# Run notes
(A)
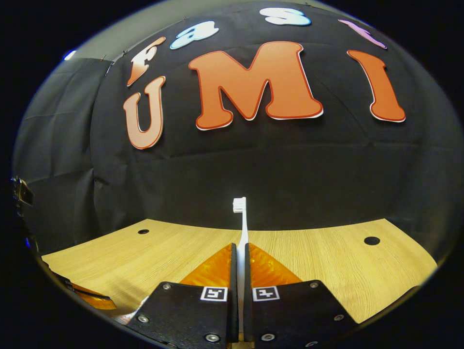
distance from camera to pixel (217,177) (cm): 46.8
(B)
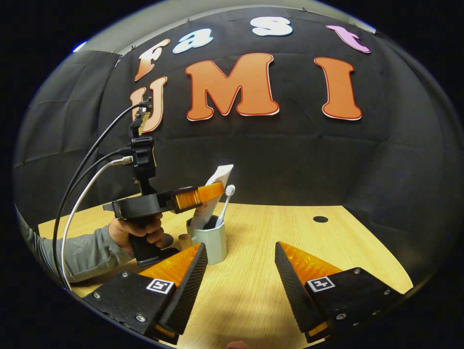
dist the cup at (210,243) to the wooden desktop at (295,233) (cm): 23.2
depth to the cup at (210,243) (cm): 25.3
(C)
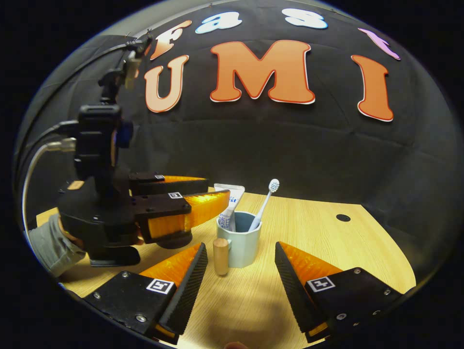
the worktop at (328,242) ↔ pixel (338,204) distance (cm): 25.5
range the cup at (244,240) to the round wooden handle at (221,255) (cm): 4.3
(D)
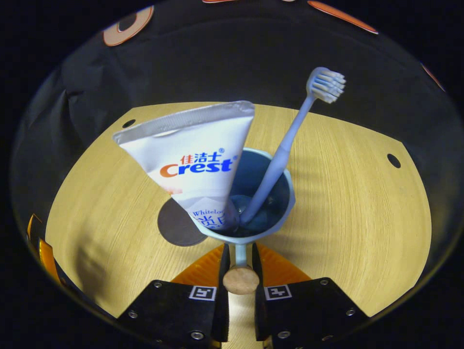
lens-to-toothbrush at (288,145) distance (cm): 11.0
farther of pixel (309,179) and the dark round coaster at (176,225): pixel (309,179)
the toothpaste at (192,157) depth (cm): 5.3
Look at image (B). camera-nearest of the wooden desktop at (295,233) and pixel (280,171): wooden desktop at (295,233)
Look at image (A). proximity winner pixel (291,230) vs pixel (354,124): pixel (354,124)
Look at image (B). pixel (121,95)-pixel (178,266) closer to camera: pixel (178,266)
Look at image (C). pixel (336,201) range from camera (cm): 47.0
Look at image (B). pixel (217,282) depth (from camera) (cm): 20.2
